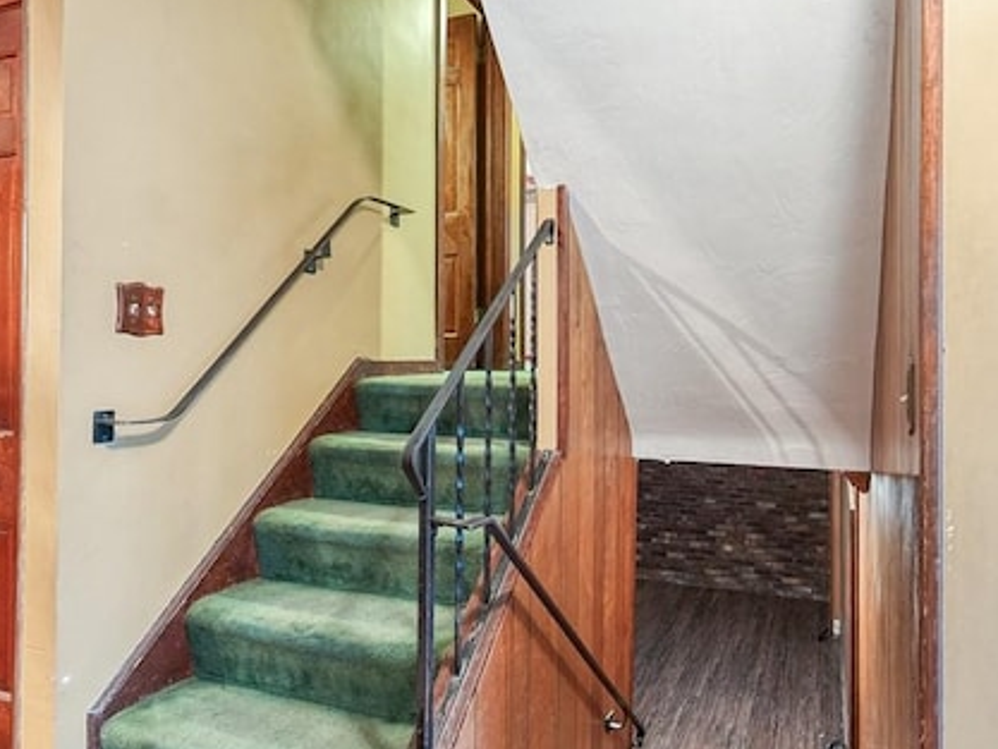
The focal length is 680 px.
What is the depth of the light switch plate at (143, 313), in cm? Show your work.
Edge pixels: (139, 282), (139, 337)
Actual size ≈ 15.1 cm
Size in pixels = 337 − 282 = 55 px
Depth = focal length × actual size ÷ size in pixels = 680 × 15.1 ÷ 55 = 186.7 cm
